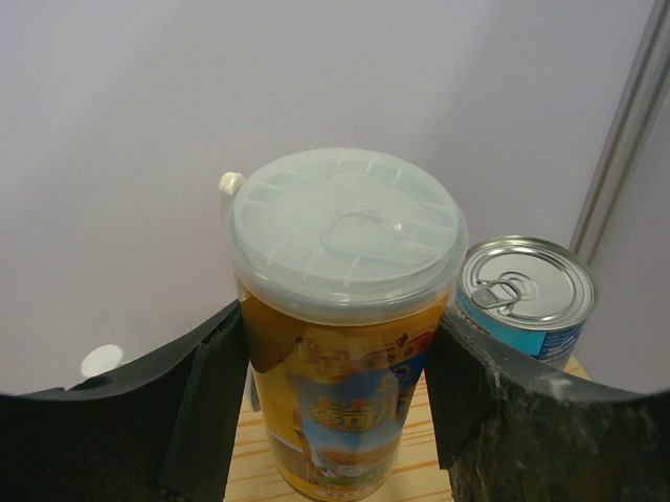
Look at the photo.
Input: What's the distance to the spot at pixel 179,437 from the camera position? In cm, please. Leave out the unit.
Output: 8.3
Input: What depth does the camera see the spot at pixel 228,48 at? In cm, please. Leave out the unit.
Output: 34.8
Input: I'm wondering how far the spot at pixel 228,48 is from the spot at pixel 295,83. In cm, please. Leave out the unit.
Output: 6.4
Input: Which of these is closer to the viewer: the spot at pixel 144,281 or the spot at pixel 264,176?
Output: spot at pixel 264,176
Input: Which is the closer of the two, the spot at pixel 324,49 or the spot at pixel 177,461?
Output: spot at pixel 177,461
Input: If I'm looking through this camera, how far away is the spot at pixel 295,83? In cm, please. Leave out the unit.
Output: 37.7
